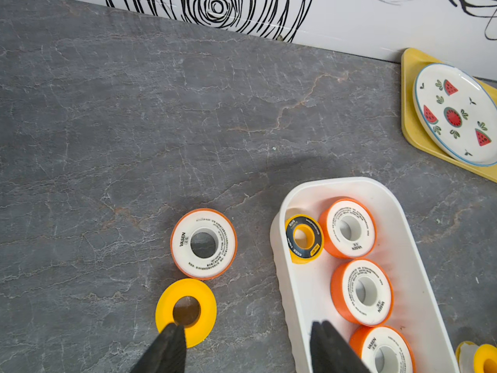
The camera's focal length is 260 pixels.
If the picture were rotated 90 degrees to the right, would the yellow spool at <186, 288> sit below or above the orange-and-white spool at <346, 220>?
above
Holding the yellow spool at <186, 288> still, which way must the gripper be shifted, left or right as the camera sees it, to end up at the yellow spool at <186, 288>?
left
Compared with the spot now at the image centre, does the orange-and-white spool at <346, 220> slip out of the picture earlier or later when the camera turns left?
earlier
